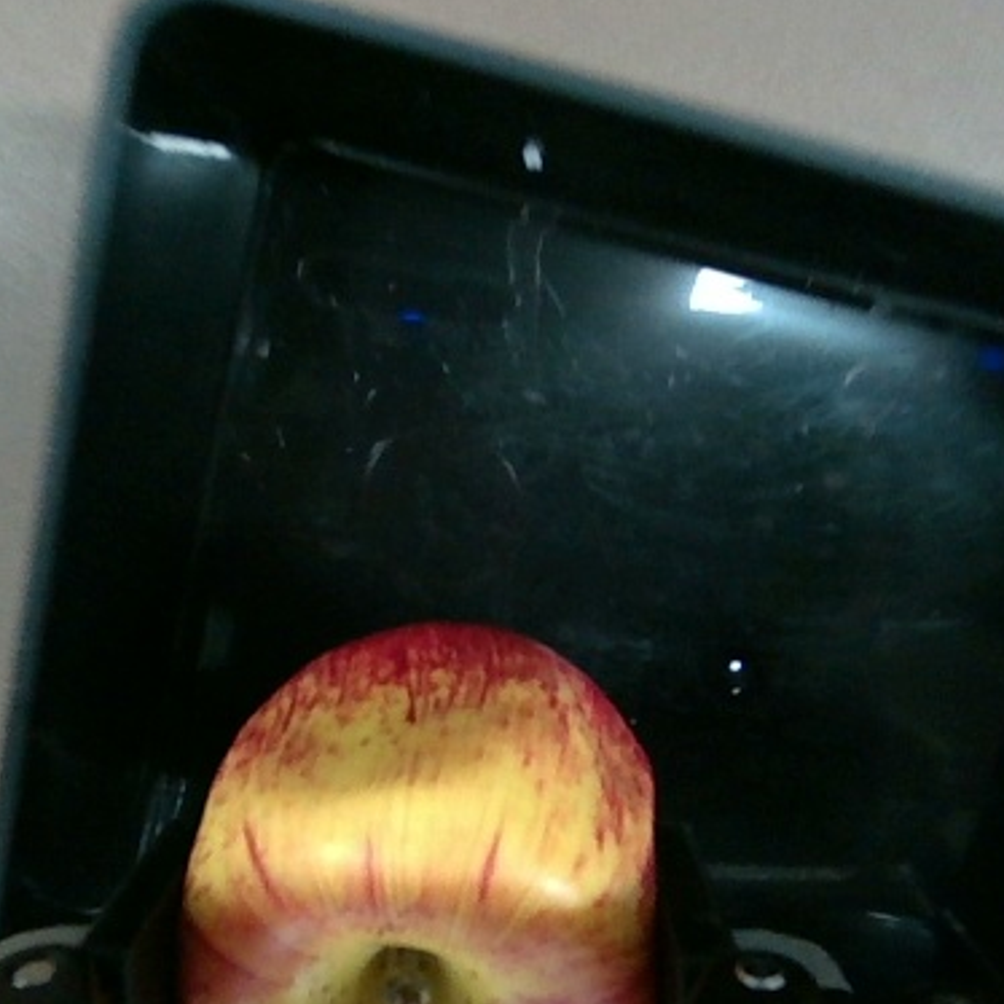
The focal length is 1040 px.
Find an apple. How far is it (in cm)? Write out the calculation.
Location: (420, 927)
Edges: (186, 883), (653, 883)
Span in the image = 653 - 186 = 467 px
True span ≈ 5.9 cm
Distance = focal length × true span / span in the image = 1040 × 5.9 / 467 = 13.1 cm
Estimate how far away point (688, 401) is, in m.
0.27
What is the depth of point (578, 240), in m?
0.26
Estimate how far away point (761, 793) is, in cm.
29.5
